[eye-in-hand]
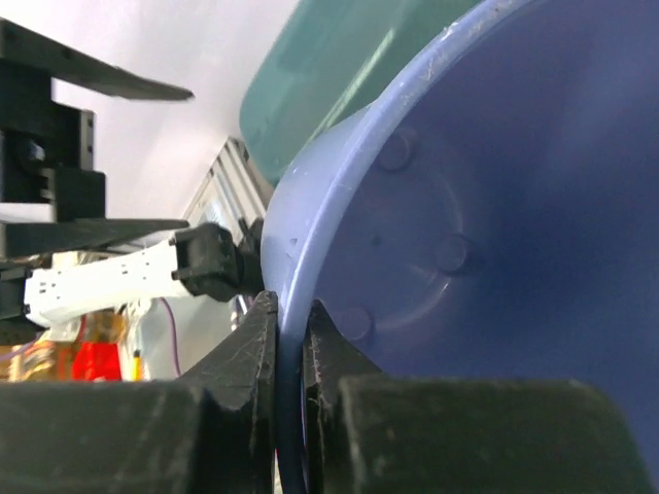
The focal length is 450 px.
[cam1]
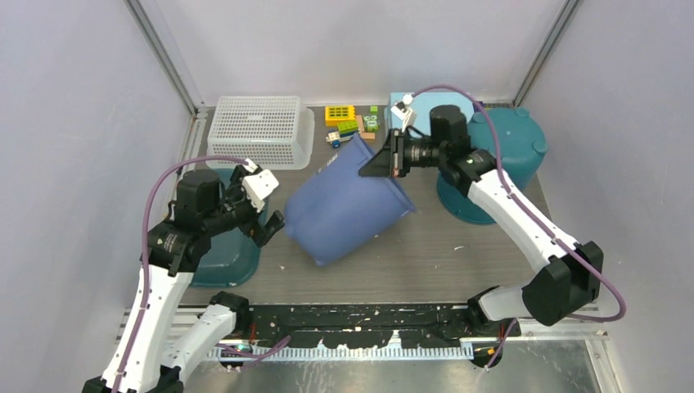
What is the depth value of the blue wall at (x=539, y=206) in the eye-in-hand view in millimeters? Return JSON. {"result_mm": 196}
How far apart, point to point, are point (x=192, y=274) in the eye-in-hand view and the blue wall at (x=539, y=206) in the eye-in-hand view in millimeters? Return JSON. {"result_mm": 414}
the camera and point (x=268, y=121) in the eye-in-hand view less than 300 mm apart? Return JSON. {"result": false}
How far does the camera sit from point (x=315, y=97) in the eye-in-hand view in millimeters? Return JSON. {"result_mm": 515}
